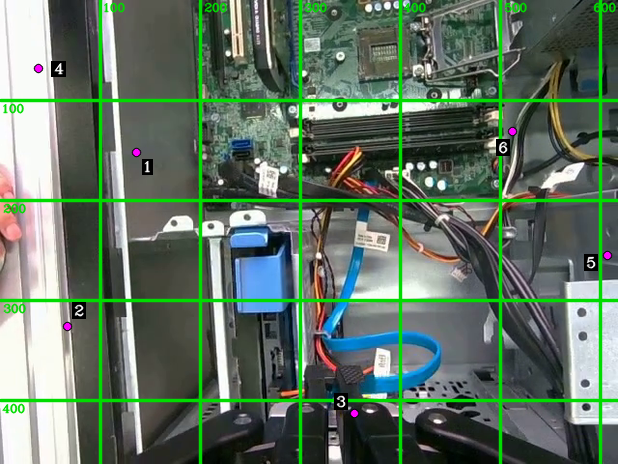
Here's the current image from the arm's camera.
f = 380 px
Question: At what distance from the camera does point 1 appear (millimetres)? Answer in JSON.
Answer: {"value_mm": 212}

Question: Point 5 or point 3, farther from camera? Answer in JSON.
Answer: {"value": "point 5"}

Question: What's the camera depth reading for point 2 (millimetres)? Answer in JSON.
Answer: {"value_mm": 367}

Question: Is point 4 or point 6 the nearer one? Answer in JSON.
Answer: {"value": "point 6"}

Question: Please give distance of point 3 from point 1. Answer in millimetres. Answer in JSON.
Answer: {"value_mm": 178}

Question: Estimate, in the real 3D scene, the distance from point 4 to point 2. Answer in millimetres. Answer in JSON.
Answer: {"value_mm": 250}

